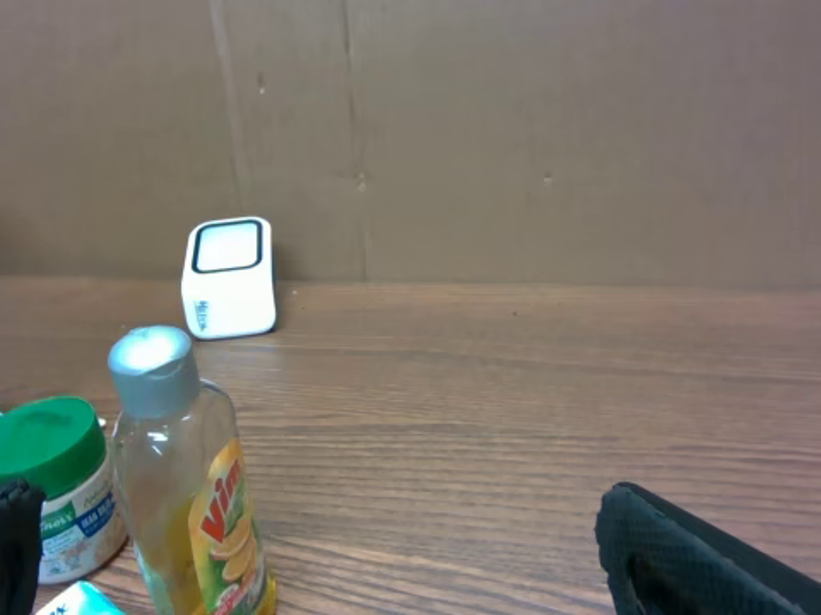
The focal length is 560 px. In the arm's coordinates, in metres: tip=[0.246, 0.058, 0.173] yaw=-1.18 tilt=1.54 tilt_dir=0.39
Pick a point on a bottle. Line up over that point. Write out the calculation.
Bottle: pixel (177, 453)
Going straight down, the gripper lands: below the picture
Offset right in the picture ≈ -0.067 m
Offset up in the picture ≈ 0.096 m
Picture right, in the arm's axes = (cos(yaw), sin(yaw)) = (cos(-1.18), sin(-1.18)) = (0.381, -0.925)
Picture up, in the arm's axes = (-sin(yaw), cos(yaw)) = (0.925, 0.381)
Move = offset right * picture right + offset up * picture up = -0.067 * (0.381, -0.925) + 0.096 * (0.925, 0.381) = (0.063, 0.099) m
New position = tip + move = (0.246, 0.058) + (0.063, 0.099) = (0.309, 0.157) m
Distance to move = sqrt(0.063^2 + 0.099^2) = 0.117 m
Lined up already (within 0.02 m)? 0.117 >= 0.02, so no
